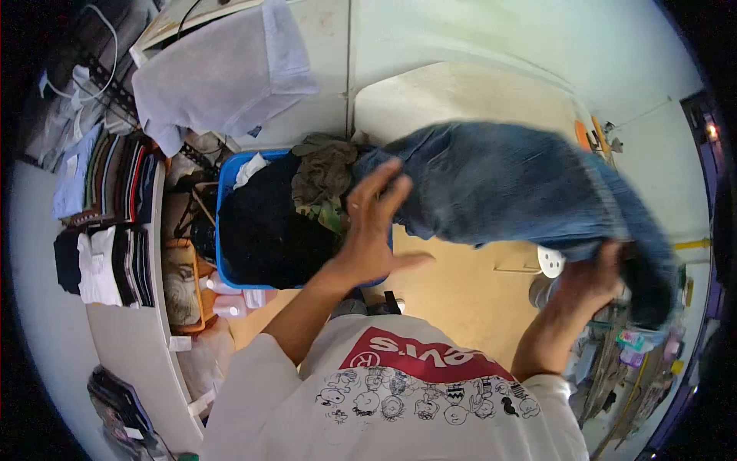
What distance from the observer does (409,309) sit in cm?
133.5

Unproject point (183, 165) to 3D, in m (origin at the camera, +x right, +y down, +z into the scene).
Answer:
(-0.742, -0.245, 0.688)

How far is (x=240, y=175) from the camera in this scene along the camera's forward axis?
26.76 inches

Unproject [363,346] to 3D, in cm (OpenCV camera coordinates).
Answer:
(-0.8, 13.3, 24.0)

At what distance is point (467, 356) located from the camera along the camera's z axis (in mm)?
239

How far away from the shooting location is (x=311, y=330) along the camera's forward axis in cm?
31.7

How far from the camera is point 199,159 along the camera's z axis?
2.213ft

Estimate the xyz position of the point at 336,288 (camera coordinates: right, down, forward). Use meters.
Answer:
(-0.047, 0.084, 0.316)

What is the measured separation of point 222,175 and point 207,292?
0.572 m

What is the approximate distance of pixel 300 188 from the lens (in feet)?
1.935

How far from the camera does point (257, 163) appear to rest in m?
0.652

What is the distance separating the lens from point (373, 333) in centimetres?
27.5

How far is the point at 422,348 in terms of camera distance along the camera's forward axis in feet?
0.864
